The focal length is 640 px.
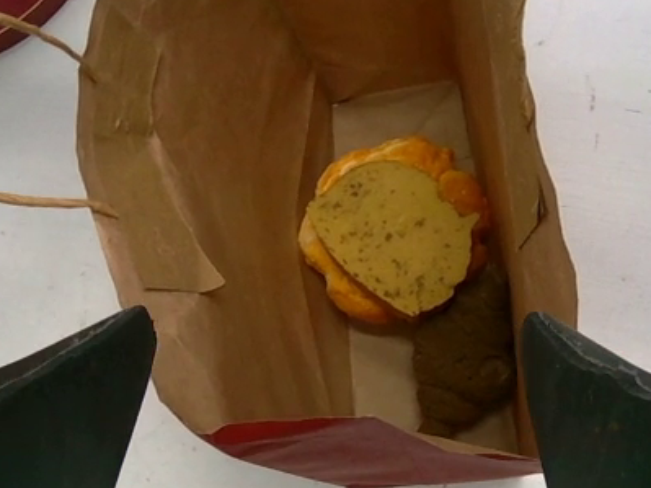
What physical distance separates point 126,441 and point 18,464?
0.044 m

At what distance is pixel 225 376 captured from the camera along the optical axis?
0.263 m

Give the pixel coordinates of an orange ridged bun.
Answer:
(394, 152)

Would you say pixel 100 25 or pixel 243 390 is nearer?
pixel 243 390

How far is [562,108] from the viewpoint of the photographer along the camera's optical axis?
50.6 centimetres

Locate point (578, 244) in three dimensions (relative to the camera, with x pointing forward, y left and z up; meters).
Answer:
(0.466, -0.188, 0.000)

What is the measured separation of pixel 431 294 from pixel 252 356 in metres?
0.148

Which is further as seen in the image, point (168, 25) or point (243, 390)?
point (168, 25)

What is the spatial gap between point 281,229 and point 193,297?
6.96 inches

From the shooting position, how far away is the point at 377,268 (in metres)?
0.426

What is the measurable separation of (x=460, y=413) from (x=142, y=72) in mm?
286

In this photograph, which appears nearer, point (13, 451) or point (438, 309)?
point (13, 451)

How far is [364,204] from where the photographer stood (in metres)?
0.444

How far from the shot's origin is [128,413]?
0.139 metres

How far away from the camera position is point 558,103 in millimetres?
508

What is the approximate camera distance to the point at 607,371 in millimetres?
101

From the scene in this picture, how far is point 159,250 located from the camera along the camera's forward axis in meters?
0.269

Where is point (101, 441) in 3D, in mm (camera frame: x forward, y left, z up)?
(124, 43, -38)
